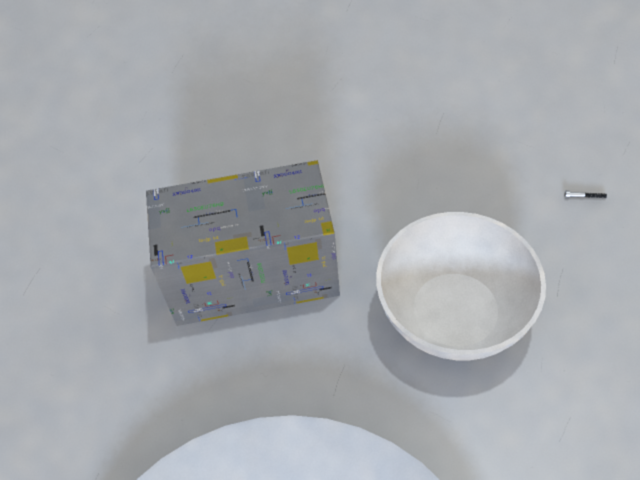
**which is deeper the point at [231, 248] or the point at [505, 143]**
The point at [505, 143] is the more distant one.

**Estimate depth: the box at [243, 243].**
I'd estimate 19.9 inches.

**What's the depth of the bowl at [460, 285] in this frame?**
I'd say 22.3 inches.

